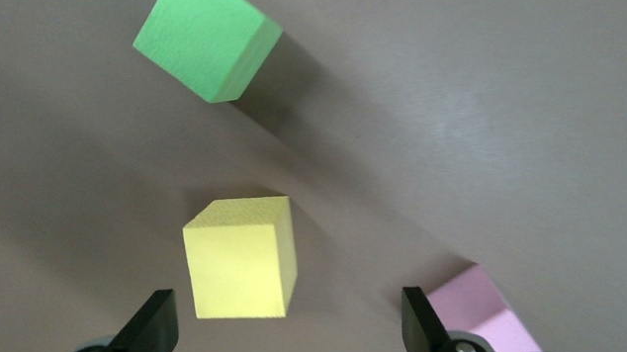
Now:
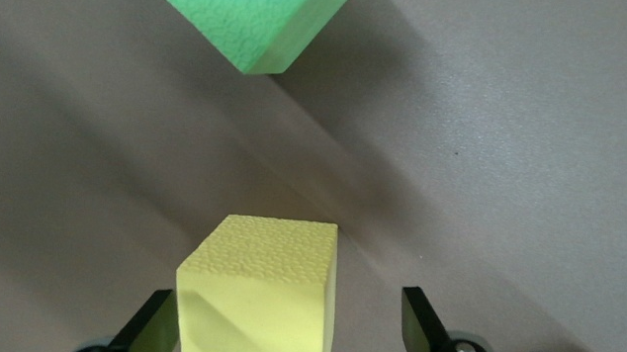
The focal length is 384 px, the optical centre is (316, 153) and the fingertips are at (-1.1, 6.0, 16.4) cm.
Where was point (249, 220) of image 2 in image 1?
[228, 201]
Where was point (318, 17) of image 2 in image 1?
[254, 62]
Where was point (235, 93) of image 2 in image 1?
[207, 115]
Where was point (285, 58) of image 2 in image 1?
[236, 90]
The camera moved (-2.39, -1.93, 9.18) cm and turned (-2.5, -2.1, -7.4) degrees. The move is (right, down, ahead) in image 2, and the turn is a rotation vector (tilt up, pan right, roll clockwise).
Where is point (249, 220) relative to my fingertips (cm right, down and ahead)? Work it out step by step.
Same point in image 1: (228, 201)
Lens distortion: small
With the camera's turn undone = (228, 201) rotated by (2.5, 2.1, 7.4) degrees = (239, 173)
Shift in y = 173 − 220 = -47 px
Pixels from centre = 173 − 153 = 20 px
Depth = (focal length × move down − pixels from centre × move ahead) / shift = (384 × (-1.93) − 20 × 9.18) / (-47) = (-741.12 − 183.6) / (-47) = -924.72 / (-47) = 19.7 cm
Right of the camera = (x − centre x) × depth / focal length = (249 − 316) × 19.7 / 384 = -3.4 cm
Down from the camera = (y − centre y) × depth / focal length = (220 − 153) × 19.7 / 384 = 3.4 cm
Offset = (right, down, depth) − fingertips = (-3.4, 3.4, 19.7) − (-1.1, 6.0, 16.4) = (-2.3, -2.6, 3.3) cm
Between the fingers? no
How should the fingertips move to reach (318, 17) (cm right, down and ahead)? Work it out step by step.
Same point in image 1: (254, 62)
Lens distortion: small
With the camera's turn undone = (254, 62) rotated by (2.5, 2.1, 7.4) degrees = (281, 38)
Shift in x = 281 − 318 = -37 px
Pixels from centre = 281 − 316 = -35 px
Depth = (focal length × move right − pixels from centre × move ahead) / shift = (384 × (-2.39) − (-35) × 9.18) / (-37) = (-917.76 − (-321.3)) / (-37) = -596.46 / (-37) = 16.1 cm
Right of the camera = (x − centre x) × depth / focal length = (318 − 316) × 16.1 / 384 = 0.1 cm
Down from the camera = (y − centre y) × depth / focal length = (17 − 153) × 16.1 / 384 = -5.7 cm
Offset = (right, down, depth) − fingertips = (0.1, -5.7, 16.1) − (-1.1, 6.0, 16.4) = (1.2, -11.7, -0.3) cm
Between the fingers? no
